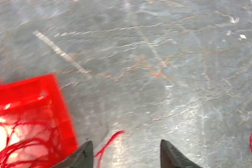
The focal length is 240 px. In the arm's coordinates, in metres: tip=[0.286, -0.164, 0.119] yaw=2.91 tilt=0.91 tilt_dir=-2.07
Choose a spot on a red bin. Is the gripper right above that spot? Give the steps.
Red bin: pixel (24, 101)
Where the gripper would land: (93, 134)
Error right in the image ≈ -0.064 m
Error up in the image ≈ 0.032 m
Image right, in the arm's axes = (cos(yaw), sin(yaw)) = (cos(2.91), sin(2.91)) = (-0.973, 0.230)
Image up, in the arm's axes = (-sin(yaw), cos(yaw)) = (-0.230, -0.973)
Move = error right × image right + error up × image up = -0.064 × (-0.973, 0.230) + 0.032 × (-0.230, -0.973) = (0.055, -0.046) m
New position = tip + move = (0.286, -0.164) + (0.055, -0.046) = (0.341, -0.210) m
Distance to move = √(0.055² + (-0.046)²) = 0.072 m
Lined up (within 0.02 m)? 0.072 ≥ 0.02, so no
